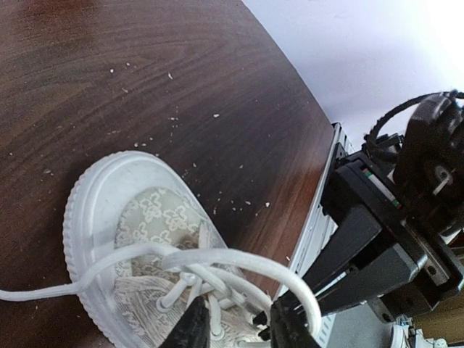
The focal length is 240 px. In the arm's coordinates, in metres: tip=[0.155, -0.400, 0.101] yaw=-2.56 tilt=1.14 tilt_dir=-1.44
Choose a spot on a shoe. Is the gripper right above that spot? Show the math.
Shoe: at (146, 250)
Spot straight below the gripper: (152, 303)
Offset right in the image ≈ -0.031 m
Offset up in the image ≈ 0.025 m
Image right, in the arm's axes = (cos(yaw), sin(yaw)) = (cos(-2.56), sin(-2.56)) = (-0.836, -0.549)
Image up, in the arm's axes = (-sin(yaw), cos(yaw)) = (0.549, -0.836)
Move = offset right · image right + offset up · image up = -0.031 · (-0.836, -0.549) + 0.025 · (0.549, -0.836) = (0.040, -0.004) m
New position = tip + move = (0.155, -0.400) + (0.040, -0.004) = (0.195, -0.404) m
Distance to move = √(0.040² + (-0.004)²) = 0.040 m
Lined up (within 0.02 m)? 0.040 ≥ 0.02, so no
